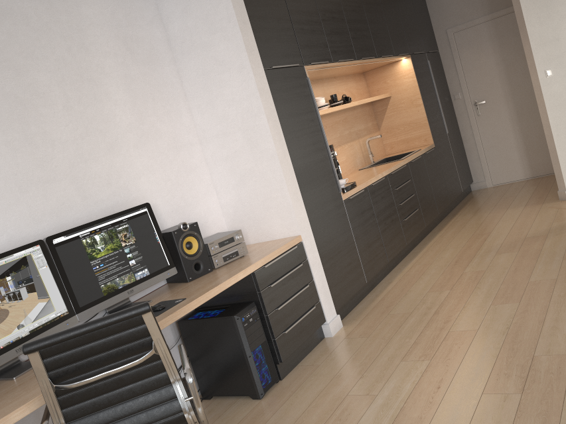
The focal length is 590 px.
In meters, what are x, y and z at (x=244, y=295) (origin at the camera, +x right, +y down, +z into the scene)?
(-0.24, 0.51, 3.59)

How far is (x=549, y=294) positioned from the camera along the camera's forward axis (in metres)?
3.72

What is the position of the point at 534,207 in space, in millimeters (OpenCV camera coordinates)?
(2570, -51, 6055)

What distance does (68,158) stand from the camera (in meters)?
3.27

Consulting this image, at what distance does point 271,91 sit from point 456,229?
2949mm

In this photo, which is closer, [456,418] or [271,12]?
[456,418]

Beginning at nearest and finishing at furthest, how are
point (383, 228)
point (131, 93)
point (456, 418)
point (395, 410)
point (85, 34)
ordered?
point (456, 418) → point (395, 410) → point (85, 34) → point (131, 93) → point (383, 228)

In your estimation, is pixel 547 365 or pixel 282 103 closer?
pixel 547 365

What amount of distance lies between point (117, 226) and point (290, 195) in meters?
1.22

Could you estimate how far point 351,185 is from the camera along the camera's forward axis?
4834mm

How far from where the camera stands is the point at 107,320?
6.87 feet

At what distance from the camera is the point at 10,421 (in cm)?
213

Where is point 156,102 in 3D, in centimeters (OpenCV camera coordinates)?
(-85, -74, 394)

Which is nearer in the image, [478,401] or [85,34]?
[478,401]

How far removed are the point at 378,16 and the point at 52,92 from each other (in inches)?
152

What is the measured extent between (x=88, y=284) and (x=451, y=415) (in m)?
1.90

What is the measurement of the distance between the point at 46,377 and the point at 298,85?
2.91m

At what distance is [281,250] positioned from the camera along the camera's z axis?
3.80 metres

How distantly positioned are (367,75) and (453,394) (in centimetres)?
483

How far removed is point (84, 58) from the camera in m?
3.49

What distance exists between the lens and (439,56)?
7.67m

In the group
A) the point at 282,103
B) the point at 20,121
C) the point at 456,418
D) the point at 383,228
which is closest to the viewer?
the point at 456,418

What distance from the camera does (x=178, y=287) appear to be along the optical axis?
3.48 meters
